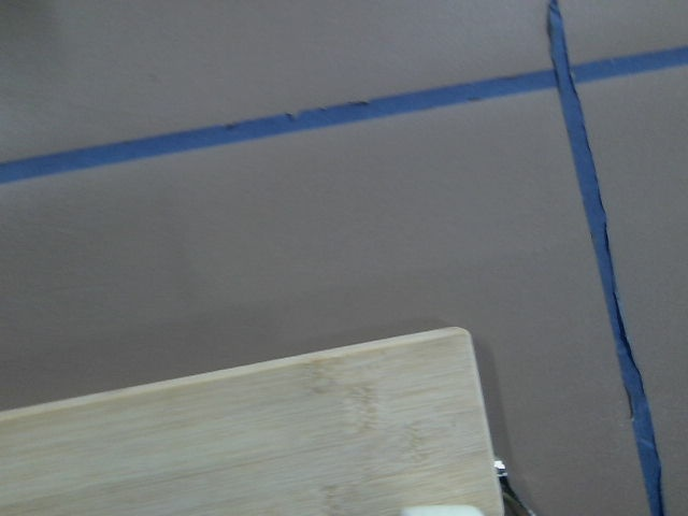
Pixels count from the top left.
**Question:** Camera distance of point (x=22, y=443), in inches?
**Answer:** About 8.1 in.

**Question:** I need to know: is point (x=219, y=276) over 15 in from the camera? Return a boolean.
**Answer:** False

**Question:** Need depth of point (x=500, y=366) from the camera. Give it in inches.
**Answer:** About 9.2 in.

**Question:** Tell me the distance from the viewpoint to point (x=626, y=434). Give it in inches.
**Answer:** About 9.3 in.

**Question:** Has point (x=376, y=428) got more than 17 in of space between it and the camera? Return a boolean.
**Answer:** False

